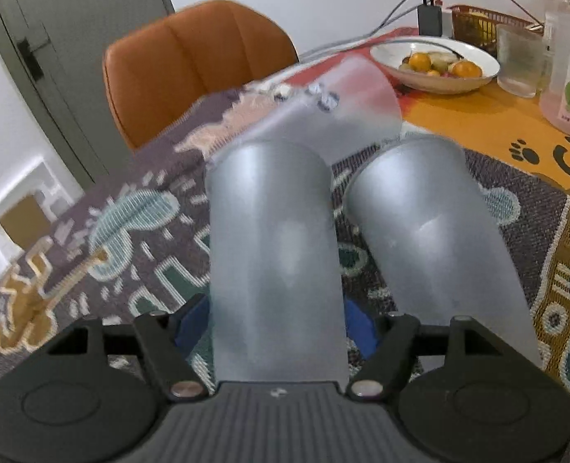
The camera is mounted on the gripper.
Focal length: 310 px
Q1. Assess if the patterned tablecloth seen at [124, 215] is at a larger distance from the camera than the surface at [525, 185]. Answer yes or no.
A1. yes

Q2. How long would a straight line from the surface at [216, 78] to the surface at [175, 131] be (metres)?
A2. 0.339

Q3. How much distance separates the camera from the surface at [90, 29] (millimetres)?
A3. 965

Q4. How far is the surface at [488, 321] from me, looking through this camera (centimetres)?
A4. 10.6

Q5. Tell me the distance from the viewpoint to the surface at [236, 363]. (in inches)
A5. 4.5

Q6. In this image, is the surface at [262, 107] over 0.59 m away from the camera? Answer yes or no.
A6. no

